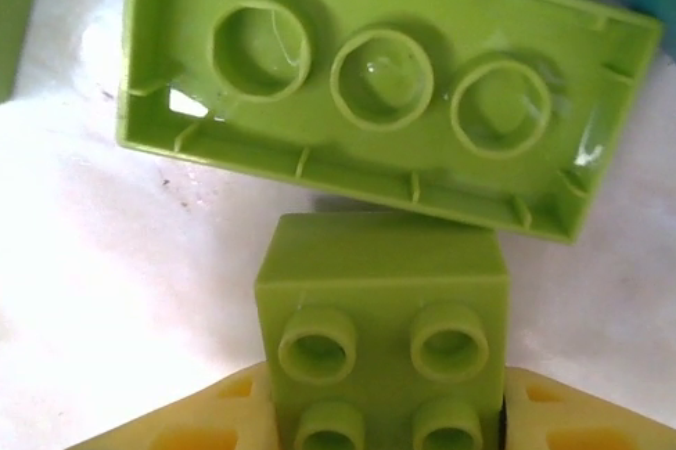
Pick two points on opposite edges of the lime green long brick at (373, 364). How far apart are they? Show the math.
Physical size ≈ 3.1 cm
Edges: (269, 364), (503, 364)
Size in the image = 503 − 269 = 234 px
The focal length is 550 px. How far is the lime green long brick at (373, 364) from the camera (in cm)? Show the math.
Depth = focal length × physical size / size in the image = 550 × 3.1 / 234 = 7.3 cm
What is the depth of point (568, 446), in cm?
7.0
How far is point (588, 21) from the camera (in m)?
0.07
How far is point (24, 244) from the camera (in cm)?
9.2
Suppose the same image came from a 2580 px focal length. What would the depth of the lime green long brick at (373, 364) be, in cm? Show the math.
Depth = focal length × physical size / size in the image = 2580 × 3.1 / 234 = 34.2 cm
